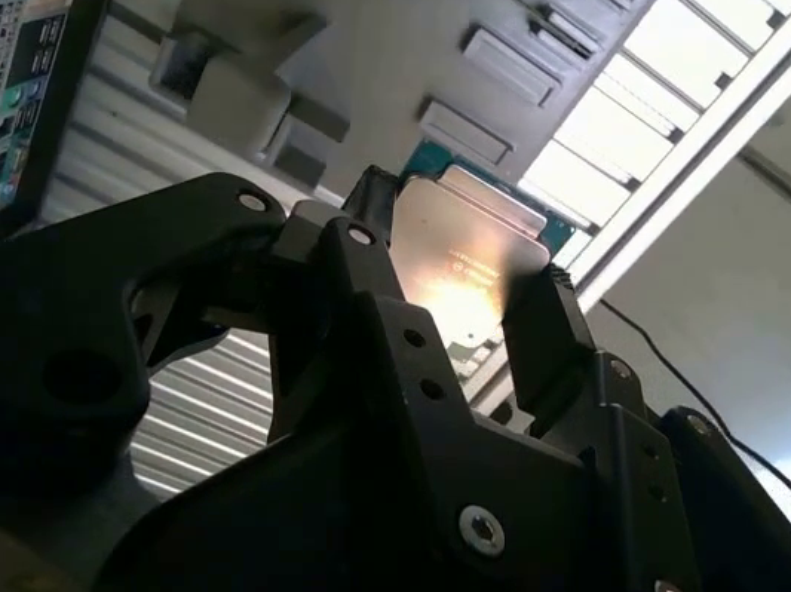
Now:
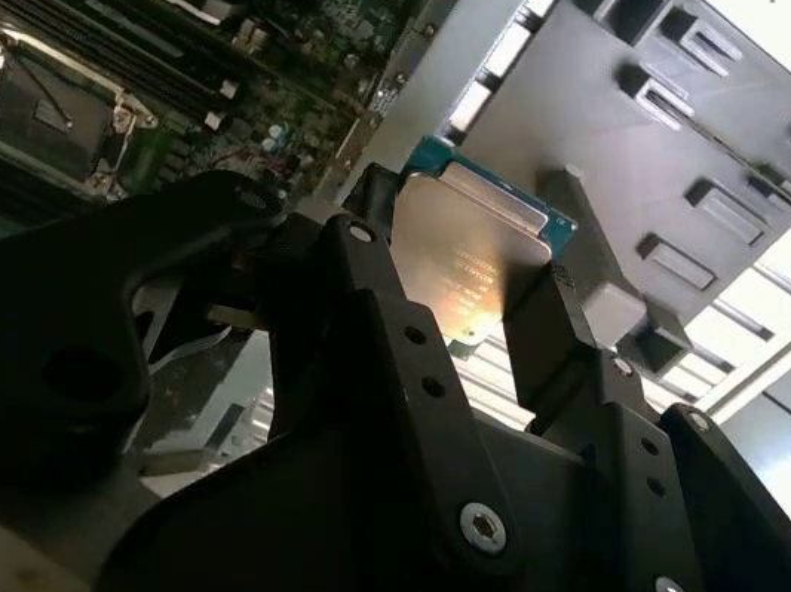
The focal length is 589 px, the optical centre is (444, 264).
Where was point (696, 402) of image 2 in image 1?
hidden
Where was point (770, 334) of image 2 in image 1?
[598, 229]
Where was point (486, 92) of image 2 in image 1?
out of view
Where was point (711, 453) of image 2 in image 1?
on the gripper
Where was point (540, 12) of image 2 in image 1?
out of view
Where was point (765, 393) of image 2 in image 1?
[604, 304]
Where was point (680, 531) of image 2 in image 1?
on the gripper
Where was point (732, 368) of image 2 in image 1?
hidden
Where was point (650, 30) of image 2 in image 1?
out of view
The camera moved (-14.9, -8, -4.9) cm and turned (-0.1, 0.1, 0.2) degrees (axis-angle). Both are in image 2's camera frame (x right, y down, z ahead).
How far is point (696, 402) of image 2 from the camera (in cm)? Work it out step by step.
In image 1: hidden, so can't triangulate
Depth by eye ≈ 48.4 cm
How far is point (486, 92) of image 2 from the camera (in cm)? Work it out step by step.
In image 1: out of view, so can't triangulate
Depth by eye ≈ 35.0 cm
